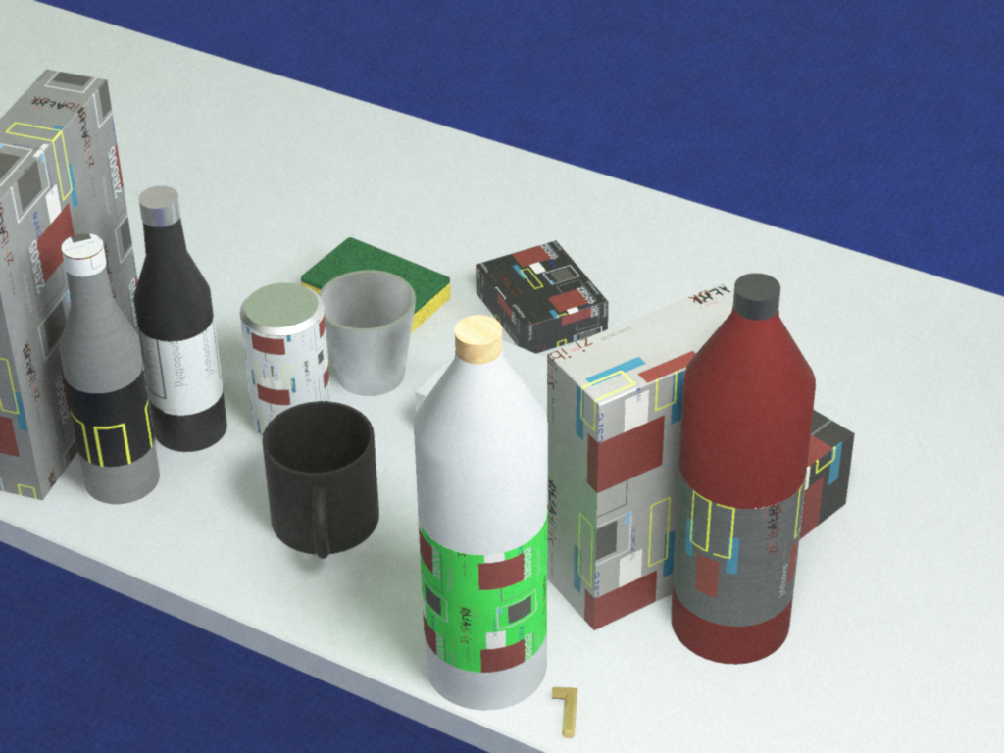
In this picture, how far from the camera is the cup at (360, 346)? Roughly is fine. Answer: 1.7 m
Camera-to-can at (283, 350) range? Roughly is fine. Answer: 1.7 m
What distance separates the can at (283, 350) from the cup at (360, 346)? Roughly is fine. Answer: 0.1 m
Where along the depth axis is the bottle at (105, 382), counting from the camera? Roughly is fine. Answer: 1.6 m
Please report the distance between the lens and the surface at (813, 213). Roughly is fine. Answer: 3.2 m
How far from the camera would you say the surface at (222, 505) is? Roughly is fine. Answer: 1.7 m
